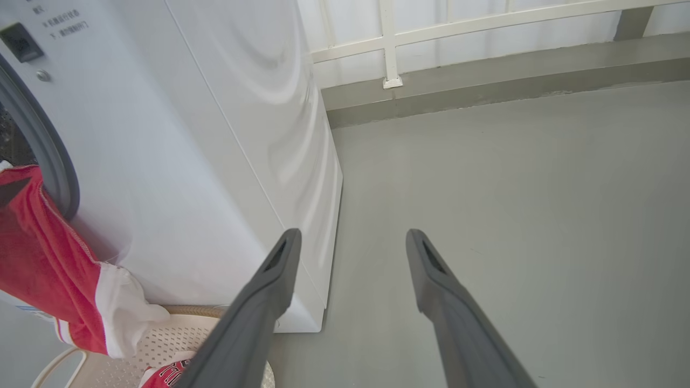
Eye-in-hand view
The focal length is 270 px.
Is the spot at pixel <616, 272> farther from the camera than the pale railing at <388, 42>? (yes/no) No.
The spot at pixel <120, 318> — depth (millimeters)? 325 millimetres.
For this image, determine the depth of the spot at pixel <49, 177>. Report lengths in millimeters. 257 millimetres.
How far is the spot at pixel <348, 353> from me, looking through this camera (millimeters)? 439 millimetres.
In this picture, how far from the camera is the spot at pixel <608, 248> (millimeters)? 467 millimetres.
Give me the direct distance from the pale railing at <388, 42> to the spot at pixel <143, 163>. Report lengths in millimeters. 999 millimetres.
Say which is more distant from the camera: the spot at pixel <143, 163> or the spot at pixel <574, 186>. The spot at pixel <574, 186>.
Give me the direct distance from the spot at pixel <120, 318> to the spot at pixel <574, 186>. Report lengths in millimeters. 875 millimetres.
